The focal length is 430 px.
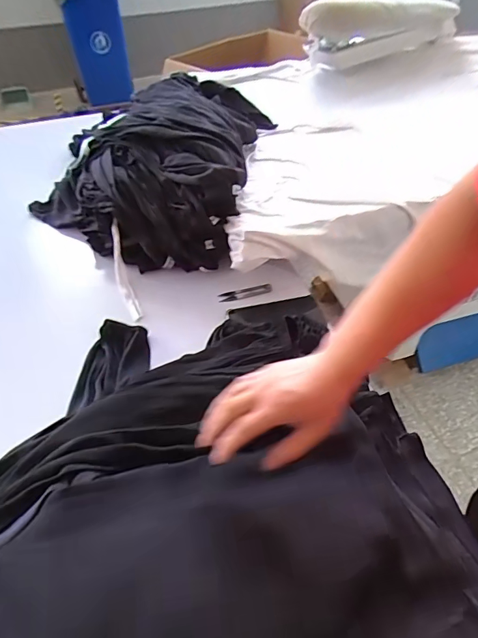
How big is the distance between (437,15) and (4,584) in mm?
1784

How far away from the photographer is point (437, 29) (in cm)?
141.8

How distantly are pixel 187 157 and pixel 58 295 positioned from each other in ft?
2.73

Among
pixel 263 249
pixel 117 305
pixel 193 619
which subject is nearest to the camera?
pixel 193 619

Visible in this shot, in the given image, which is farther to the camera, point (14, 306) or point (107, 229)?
point (14, 306)

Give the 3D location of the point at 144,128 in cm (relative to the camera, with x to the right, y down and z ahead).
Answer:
(-19.4, -38.9, 87.1)

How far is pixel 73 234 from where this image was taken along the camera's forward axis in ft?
3.24

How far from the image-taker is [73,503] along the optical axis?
1.448ft

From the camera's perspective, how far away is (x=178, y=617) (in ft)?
1.19

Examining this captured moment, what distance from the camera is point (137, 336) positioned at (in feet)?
2.37

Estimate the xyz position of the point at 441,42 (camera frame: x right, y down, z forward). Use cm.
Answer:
(71.0, -96.5, 148.9)

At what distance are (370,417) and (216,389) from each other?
0.716 ft

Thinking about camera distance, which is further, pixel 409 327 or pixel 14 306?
pixel 14 306

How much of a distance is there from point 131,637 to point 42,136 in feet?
4.10

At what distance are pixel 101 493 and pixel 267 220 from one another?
51.6 cm

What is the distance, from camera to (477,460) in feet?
4.46

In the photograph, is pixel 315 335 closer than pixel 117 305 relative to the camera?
Yes

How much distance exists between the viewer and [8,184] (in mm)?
1139

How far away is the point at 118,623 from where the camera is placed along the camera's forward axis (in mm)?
359

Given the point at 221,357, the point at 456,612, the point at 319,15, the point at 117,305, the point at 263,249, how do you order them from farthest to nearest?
the point at 117,305 → the point at 319,15 → the point at 263,249 → the point at 221,357 → the point at 456,612

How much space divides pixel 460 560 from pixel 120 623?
0.36 metres

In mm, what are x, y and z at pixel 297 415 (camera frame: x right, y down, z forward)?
(61, 99, 437)

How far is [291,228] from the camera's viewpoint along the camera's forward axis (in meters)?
0.75
